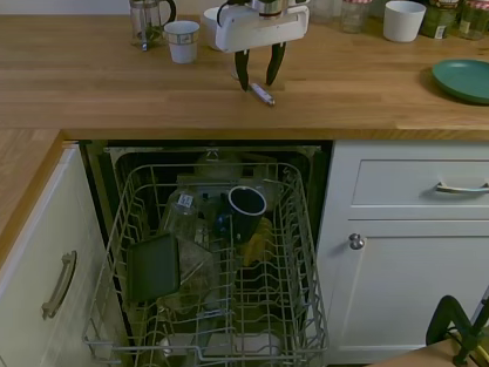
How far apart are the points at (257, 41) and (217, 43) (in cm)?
8.0
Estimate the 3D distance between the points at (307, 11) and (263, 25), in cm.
9.9
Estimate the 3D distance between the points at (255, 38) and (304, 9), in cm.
11.3
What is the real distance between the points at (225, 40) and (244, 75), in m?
0.101
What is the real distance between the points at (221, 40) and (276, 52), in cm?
14.3
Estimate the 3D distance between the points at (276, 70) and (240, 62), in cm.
9.7
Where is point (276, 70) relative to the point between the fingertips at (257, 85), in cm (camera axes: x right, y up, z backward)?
3.9, 2.8, 1.0
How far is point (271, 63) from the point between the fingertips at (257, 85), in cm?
5.3
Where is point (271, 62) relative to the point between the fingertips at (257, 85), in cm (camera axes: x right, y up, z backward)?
2.9, 4.6, 0.8
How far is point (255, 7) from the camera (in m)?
0.853
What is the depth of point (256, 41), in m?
0.903
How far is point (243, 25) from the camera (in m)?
0.870
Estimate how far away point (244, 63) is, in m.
0.930
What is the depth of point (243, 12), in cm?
85.3
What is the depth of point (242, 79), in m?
0.950
